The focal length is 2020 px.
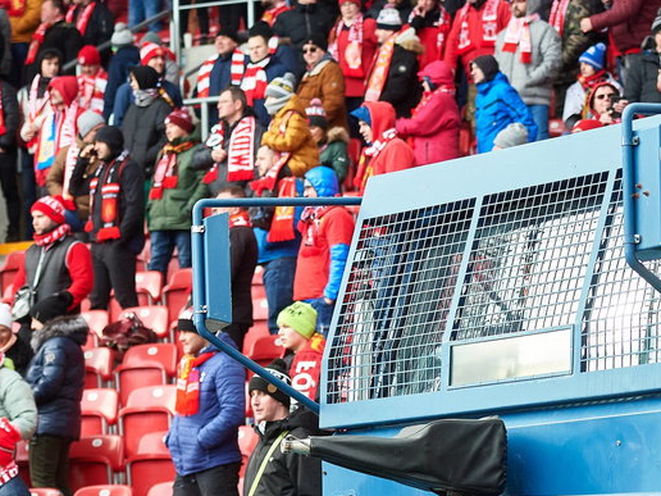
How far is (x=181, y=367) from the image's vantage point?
1411cm

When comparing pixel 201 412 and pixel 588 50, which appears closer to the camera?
pixel 201 412

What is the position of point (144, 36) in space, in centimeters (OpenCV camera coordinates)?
(-212, -241, 2321)

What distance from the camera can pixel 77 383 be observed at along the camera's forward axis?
15.3m

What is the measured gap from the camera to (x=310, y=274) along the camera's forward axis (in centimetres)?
1499

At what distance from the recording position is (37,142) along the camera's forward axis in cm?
2048

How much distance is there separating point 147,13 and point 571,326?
1703cm

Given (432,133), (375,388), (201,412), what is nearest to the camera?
(375,388)

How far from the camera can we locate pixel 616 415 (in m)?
6.86

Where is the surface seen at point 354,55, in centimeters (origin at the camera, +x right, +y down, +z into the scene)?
(23, -185, 1943)

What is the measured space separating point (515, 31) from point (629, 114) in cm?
1217

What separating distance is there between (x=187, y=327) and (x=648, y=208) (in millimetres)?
8069

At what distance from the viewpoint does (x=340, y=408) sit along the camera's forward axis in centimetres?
807

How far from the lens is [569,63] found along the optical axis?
1852 centimetres

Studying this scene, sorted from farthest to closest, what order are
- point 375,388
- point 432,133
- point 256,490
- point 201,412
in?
point 432,133 → point 201,412 → point 256,490 → point 375,388

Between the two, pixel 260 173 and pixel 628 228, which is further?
pixel 260 173

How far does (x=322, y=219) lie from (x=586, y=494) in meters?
7.98

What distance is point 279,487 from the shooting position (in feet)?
36.7

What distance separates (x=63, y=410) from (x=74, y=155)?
450 centimetres

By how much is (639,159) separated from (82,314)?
36.7 feet

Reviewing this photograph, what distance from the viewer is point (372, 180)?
8439 millimetres

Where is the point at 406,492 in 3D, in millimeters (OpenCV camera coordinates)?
(284, 914, 7522)

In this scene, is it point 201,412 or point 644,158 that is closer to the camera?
point 644,158
